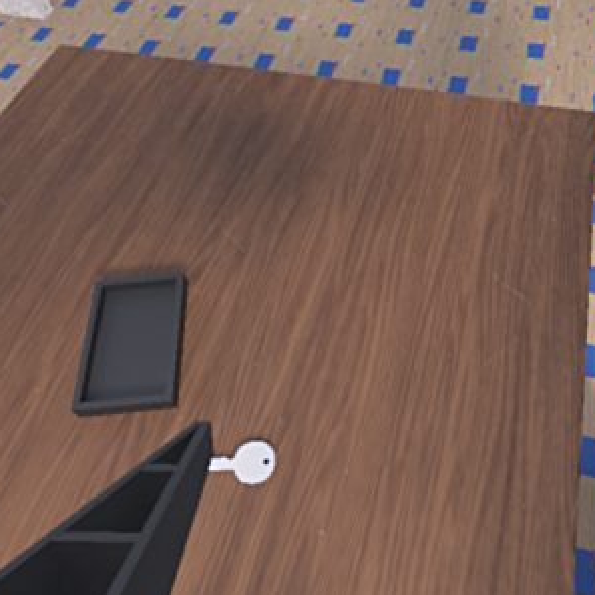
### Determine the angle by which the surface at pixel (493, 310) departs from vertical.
about 90°

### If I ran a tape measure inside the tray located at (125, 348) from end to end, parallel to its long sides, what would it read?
about 0.084 metres

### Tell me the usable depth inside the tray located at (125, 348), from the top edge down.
about 0.008 metres

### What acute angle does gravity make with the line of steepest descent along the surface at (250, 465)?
about 90°

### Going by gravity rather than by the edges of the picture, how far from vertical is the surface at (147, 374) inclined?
about 90°

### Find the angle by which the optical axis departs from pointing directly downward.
about 33°

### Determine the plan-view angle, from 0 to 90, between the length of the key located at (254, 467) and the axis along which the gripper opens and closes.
about 11°

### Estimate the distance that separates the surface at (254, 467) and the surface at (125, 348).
about 0.120 metres

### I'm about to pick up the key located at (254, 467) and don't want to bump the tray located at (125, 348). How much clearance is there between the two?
about 0.035 metres

